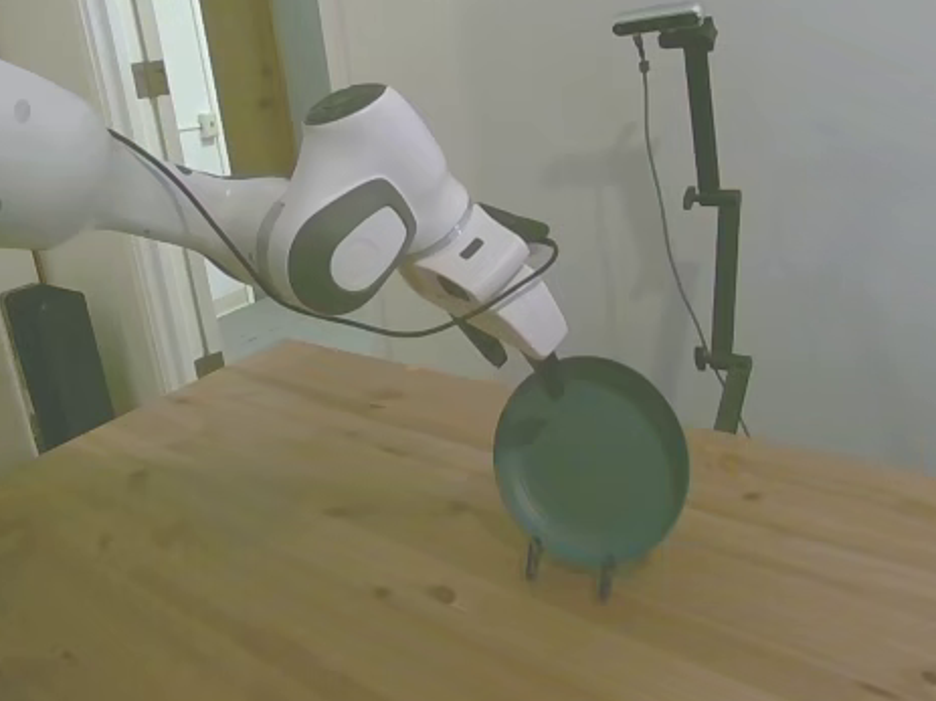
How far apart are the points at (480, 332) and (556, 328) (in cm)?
15.5
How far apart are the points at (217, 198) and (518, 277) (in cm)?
24.9
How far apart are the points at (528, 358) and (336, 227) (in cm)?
23.7
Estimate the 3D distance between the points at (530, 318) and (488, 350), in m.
0.18
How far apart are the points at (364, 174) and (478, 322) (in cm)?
19.6
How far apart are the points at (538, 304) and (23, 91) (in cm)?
39.4
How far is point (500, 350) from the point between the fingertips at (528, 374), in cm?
4.2
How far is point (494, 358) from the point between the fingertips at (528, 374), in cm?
4.2
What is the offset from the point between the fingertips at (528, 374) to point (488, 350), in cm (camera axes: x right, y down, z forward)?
-3.8, -2.2, 1.9
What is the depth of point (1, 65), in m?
0.44
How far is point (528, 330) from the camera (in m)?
0.63
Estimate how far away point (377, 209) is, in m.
0.57
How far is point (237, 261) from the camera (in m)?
0.63
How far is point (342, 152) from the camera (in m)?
0.58
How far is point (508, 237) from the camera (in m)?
0.63
